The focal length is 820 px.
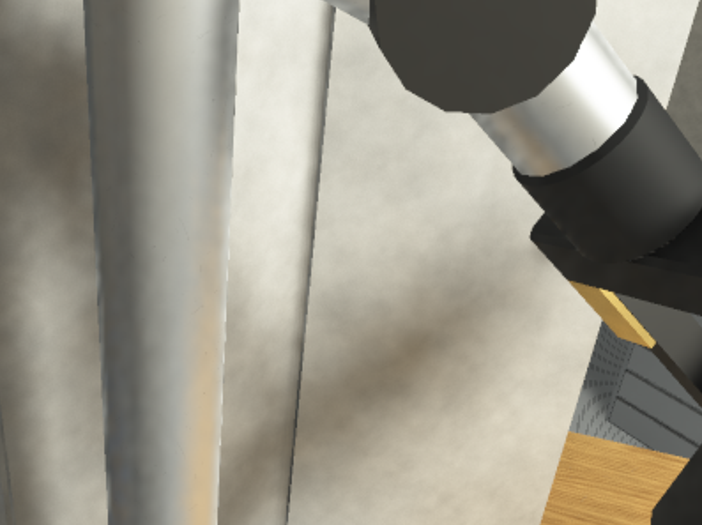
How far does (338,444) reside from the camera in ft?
2.207

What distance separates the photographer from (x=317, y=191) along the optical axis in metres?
0.562

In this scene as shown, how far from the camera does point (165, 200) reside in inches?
11.29

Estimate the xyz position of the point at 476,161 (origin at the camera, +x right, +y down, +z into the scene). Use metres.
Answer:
(0.086, -0.069, 0.573)

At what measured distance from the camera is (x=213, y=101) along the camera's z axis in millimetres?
279

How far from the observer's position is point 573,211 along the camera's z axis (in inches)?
12.27

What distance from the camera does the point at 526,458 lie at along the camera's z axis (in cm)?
72.6

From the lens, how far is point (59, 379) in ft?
1.467

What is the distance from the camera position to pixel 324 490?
0.695 meters

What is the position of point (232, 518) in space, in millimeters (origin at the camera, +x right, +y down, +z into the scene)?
(-95, 205, 646)

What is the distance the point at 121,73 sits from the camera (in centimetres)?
26.6

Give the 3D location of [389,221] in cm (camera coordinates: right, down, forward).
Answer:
(2.7, -2.9, 58.1)
